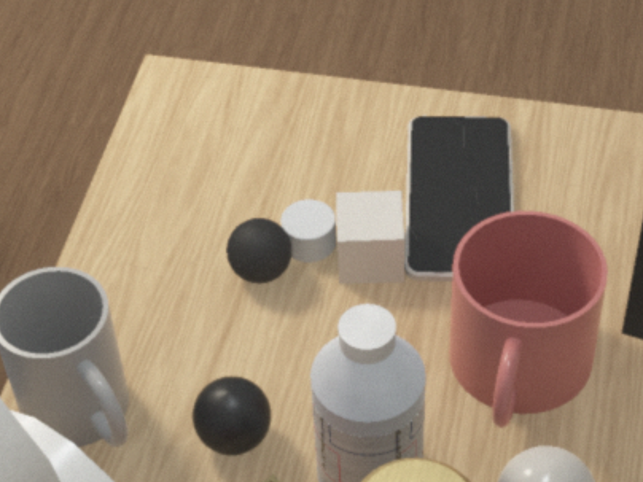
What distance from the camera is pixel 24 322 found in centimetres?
90.8

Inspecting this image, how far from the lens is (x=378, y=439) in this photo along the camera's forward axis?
2.673 ft

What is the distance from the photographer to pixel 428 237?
1.004m

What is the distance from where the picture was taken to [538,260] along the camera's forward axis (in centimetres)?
94.0

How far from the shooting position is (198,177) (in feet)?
3.478

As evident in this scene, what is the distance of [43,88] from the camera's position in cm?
239.1

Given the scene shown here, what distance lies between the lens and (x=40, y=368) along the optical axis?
2.800 feet

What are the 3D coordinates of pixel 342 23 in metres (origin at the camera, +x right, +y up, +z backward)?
(0.035, 0.352, -2.469)

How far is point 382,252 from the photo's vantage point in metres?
0.968

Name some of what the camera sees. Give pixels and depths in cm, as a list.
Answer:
- block (370,237): 96.0 cm
- cylinder (311,229): 99.2 cm
- ball (231,415): 87.3 cm
